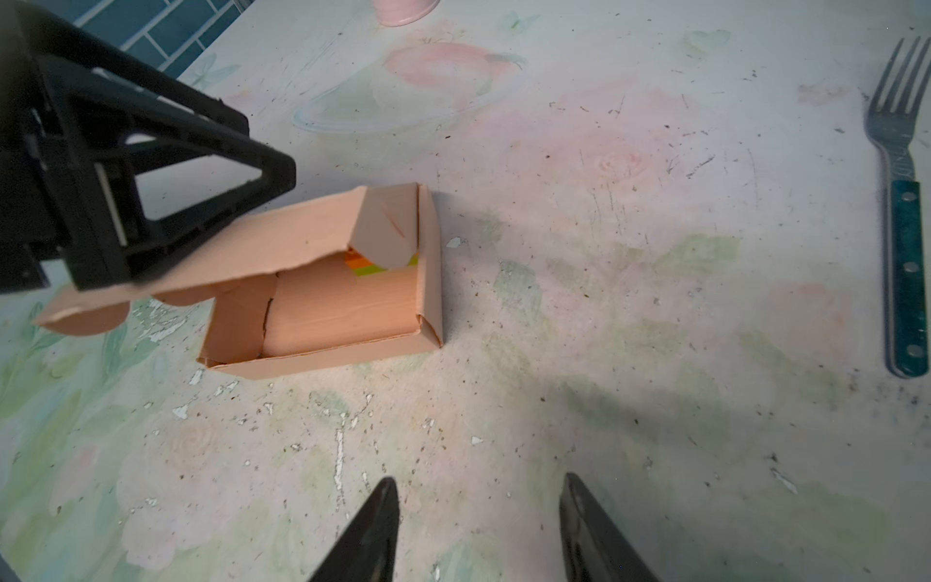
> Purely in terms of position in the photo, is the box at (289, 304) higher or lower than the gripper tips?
higher
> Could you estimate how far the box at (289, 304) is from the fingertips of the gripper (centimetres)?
23.4
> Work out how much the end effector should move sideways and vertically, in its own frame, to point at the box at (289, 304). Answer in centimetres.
14.7 left, then 3.2 down
